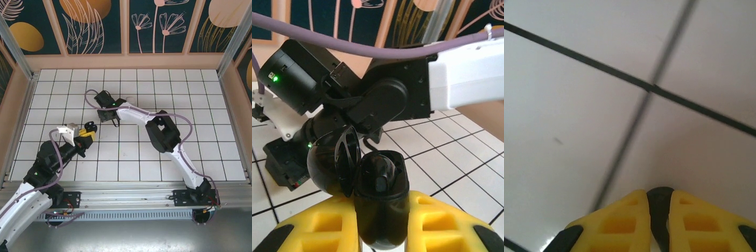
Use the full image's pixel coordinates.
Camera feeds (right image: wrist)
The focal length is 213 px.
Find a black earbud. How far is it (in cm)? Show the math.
Pixel: (659, 206)
Endpoints: (656, 241), (660, 186)
Apparent span = √((660 − 656)² + (241 − 186)²) = 55 px
True span ≈ 2.4 cm
Depth = focal length × true span / apparent span = 213 × 2.4 / 55 = 9.3 cm
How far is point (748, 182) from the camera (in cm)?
9.7
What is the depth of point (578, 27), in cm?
11.1
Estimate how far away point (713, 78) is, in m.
0.102
